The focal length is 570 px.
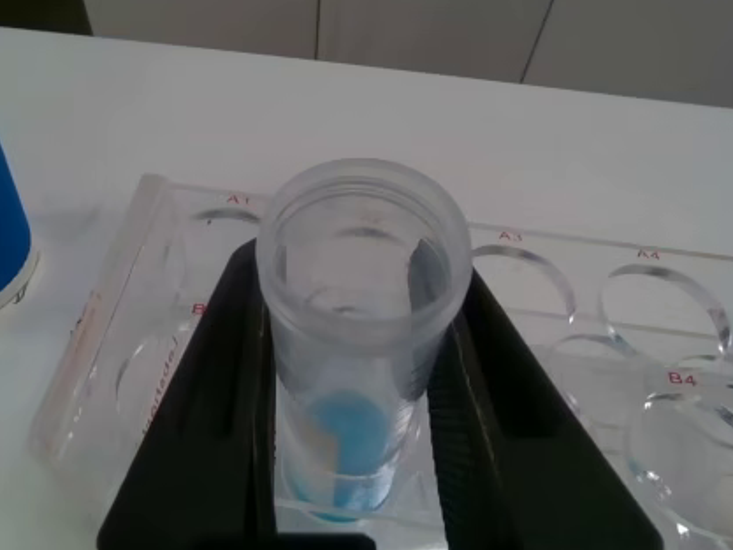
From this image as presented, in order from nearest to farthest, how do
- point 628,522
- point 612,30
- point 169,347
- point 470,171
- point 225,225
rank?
point 628,522
point 169,347
point 225,225
point 470,171
point 612,30

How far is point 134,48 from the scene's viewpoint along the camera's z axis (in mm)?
301

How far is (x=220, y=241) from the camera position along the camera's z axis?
0.228 meters

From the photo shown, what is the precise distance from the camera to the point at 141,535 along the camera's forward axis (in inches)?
2.40

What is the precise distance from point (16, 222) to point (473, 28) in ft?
3.330

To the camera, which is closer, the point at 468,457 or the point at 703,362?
the point at 468,457

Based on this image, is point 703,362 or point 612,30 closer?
point 703,362

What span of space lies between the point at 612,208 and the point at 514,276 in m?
0.061

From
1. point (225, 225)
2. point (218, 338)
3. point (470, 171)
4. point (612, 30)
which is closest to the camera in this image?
point (218, 338)

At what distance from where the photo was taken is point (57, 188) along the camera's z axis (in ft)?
0.772

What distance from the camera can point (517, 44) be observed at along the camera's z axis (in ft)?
3.517

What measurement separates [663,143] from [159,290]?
242mm

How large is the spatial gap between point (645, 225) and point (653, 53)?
2.673 feet

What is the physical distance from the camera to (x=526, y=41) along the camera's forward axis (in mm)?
1066

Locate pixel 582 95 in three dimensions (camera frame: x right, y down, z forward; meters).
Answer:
(0.108, -0.091, 0.305)

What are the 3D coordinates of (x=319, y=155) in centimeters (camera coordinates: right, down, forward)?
(-2.3, -5.5, 26.4)

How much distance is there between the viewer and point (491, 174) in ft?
0.869

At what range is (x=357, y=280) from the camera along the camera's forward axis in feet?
0.372

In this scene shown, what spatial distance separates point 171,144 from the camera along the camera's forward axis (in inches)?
10.19

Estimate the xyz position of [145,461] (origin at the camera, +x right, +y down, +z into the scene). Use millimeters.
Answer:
(-29, 24, 70)

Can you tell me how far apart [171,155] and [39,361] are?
4.41 inches

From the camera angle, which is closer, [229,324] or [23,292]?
[229,324]

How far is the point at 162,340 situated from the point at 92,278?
4.2 centimetres
